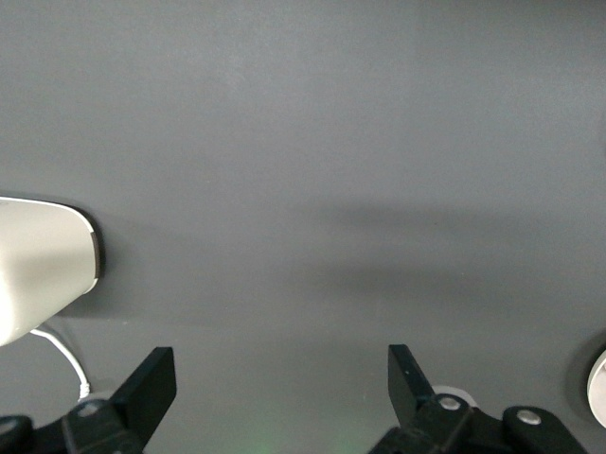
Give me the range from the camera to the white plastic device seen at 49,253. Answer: Approximately 424 mm
